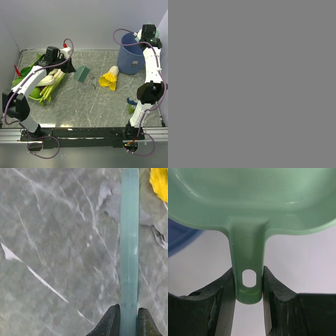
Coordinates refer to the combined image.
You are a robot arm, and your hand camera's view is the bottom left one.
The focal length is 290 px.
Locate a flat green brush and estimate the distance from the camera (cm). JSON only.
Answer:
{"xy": [129, 248], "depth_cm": 15.5}

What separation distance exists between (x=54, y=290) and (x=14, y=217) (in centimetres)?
9.5

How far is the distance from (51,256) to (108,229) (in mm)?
79

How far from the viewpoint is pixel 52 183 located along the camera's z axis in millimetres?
379

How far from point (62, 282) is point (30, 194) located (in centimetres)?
11.1

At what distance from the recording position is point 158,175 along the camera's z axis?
1.223ft

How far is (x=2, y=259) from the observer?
1.151 ft

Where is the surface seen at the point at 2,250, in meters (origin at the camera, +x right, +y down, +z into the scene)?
(-0.089, -0.001, 0.353)

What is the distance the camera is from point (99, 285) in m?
0.363

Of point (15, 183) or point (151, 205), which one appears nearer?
point (15, 183)

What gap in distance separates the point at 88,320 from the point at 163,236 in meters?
0.146

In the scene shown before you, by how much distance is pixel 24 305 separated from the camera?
1.130ft

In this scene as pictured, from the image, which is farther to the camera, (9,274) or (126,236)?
(9,274)

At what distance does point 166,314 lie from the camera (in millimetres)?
369

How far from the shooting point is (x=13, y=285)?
347 mm

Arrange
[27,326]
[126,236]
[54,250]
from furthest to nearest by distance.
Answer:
[54,250] → [27,326] → [126,236]

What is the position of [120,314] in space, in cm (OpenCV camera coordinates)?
(1.5, 2.7, 12.3)

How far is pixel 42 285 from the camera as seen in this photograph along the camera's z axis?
35.2 cm
